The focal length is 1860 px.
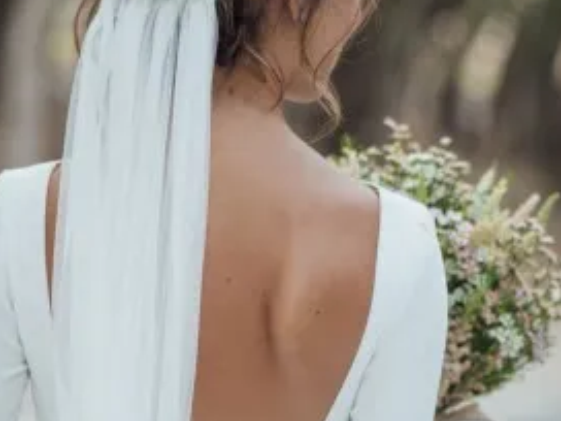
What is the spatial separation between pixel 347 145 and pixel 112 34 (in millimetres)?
796

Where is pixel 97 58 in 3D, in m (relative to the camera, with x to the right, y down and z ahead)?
(-0.21, -0.17, 2.14)

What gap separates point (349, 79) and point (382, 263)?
755 inches

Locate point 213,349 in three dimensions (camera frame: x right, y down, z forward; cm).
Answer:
(-7, 16, 208)

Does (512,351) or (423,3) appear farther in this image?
(423,3)

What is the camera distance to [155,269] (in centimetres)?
207

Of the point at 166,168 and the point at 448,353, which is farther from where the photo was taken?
the point at 448,353

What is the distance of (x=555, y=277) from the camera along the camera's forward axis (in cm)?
287

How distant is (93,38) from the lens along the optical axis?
2.15 m

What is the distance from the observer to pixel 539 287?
2.78 meters

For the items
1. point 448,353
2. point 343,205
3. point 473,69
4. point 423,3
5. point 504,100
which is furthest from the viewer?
point 473,69

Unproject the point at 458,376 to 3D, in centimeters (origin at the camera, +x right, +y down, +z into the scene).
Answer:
(25, 24, 264)

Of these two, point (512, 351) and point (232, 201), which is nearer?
point (232, 201)

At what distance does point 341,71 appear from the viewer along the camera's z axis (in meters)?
20.9

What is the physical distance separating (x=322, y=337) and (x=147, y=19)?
415mm

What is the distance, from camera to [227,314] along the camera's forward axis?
81.5 inches

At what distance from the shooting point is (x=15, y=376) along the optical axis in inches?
84.1

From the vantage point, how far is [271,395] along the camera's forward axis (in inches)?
80.7

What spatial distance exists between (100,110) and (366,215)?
0.33m

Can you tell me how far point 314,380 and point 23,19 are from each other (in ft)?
39.9

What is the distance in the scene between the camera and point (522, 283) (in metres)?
2.73

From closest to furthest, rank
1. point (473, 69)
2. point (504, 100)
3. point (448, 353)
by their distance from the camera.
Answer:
point (448, 353) → point (504, 100) → point (473, 69)

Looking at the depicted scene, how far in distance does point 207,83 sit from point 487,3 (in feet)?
81.3
